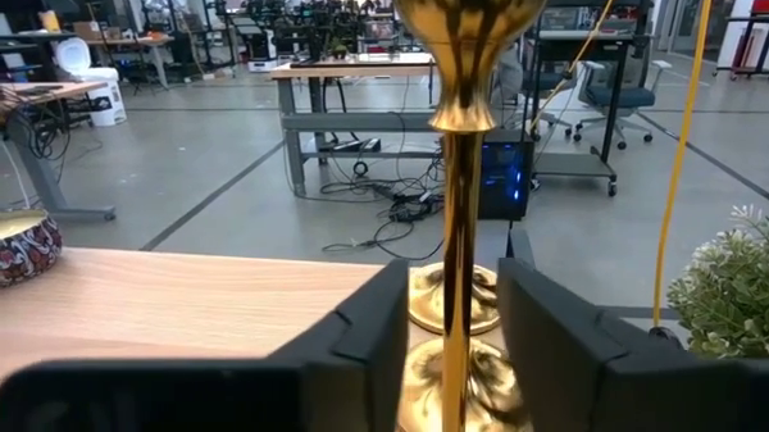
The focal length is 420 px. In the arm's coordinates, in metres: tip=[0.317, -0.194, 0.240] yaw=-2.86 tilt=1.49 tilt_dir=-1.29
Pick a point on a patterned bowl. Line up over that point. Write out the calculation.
Patterned bowl: at (30, 233)
Spot straight below the gripper: below the image
Error right in the image ≈ -0.272 m
Error up in the image ≈ 0.151 m
Image right, in the arm's axes = (cos(yaw), sin(yaw)) = (cos(-2.86), sin(-2.86)) = (-0.961, -0.278)
Image up, in the arm's axes = (-sin(yaw), cos(yaw)) = (0.278, -0.961)
Move = error right × image right + error up × image up = -0.272 × (-0.961, -0.278) + 0.151 × (0.278, -0.961) = (0.303, -0.069) m
Target = tip + move = (0.317, -0.194) + (0.303, -0.069) = (0.620, -0.263) m
Distance to move = √(0.303² + (-0.069)²) = 0.311 m
Lined up already (within 0.02 m)? 0.311 ≥ 0.02, so no
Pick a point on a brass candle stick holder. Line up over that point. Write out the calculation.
Brass candle stick holder: at (465, 8)
Spot straight below the gripper: below the image
Error right in the image ≈ 0.002 m
Error up in the image ≈ -0.022 m, after correcting for the viewing angle (in raw pixels, the point is above the landing spot)
Image right, in the arm's axes = (cos(yaw), sin(yaw)) = (cos(-2.86), sin(-2.86)) = (-0.961, -0.278)
Image up, in the arm's axes = (-sin(yaw), cos(yaw)) = (0.278, -0.961)
Move = error right × image right + error up × image up = 0.002 × (-0.961, -0.278) + (-0.022) × (0.278, -0.961) = (-0.008, 0.021) m
Target = tip + move = (0.317, -0.194) + (-0.008, 0.021) = (0.309, -0.173) m
Distance to move = √((-0.008)² + 0.021²) = 0.022 m
Lined up already (within 0.02 m)? 0.022 ≥ 0.02, so no
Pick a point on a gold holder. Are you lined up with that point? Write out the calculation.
Gold holder: at (426, 276)
Spot straight below the gripper: below the image
Error right in the image ≈ -0.007 m
Error up in the image ≈ 0.130 m
Image right, in the arm's axes = (cos(yaw), sin(yaw)) = (cos(-2.86), sin(-2.86)) = (-0.961, -0.278)
Image up, in the arm's axes = (-sin(yaw), cos(yaw)) = (0.278, -0.961)
Move = error right × image right + error up × image up = -0.007 × (-0.961, -0.278) + 0.130 × (0.278, -0.961) = (0.043, -0.123) m
Target = tip + move = (0.317, -0.194) + (0.043, -0.123) = (0.360, -0.317) m
Distance to move = √(0.043² + (-0.123)²) = 0.130 m
Lined up (within 0.02 m)? 0.130 ≥ 0.02, so no
